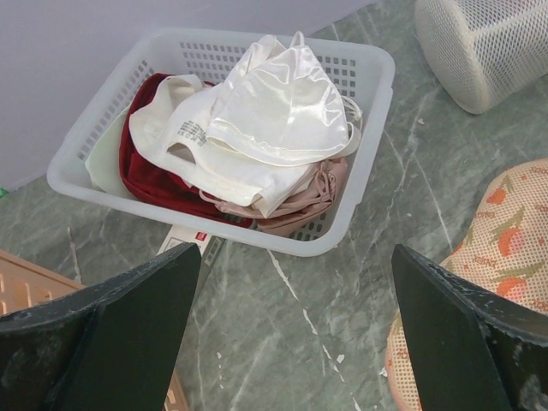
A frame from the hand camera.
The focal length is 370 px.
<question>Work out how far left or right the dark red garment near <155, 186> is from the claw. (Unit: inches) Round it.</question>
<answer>Left by 7 inches.</answer>
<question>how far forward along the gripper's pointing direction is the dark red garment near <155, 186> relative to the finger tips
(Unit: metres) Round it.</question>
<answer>About 0.22 metres.</answer>
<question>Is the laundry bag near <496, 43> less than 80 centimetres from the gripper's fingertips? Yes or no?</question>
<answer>Yes.</answer>
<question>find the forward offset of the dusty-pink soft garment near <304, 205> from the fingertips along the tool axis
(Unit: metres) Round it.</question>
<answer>About 0.17 metres.</answer>
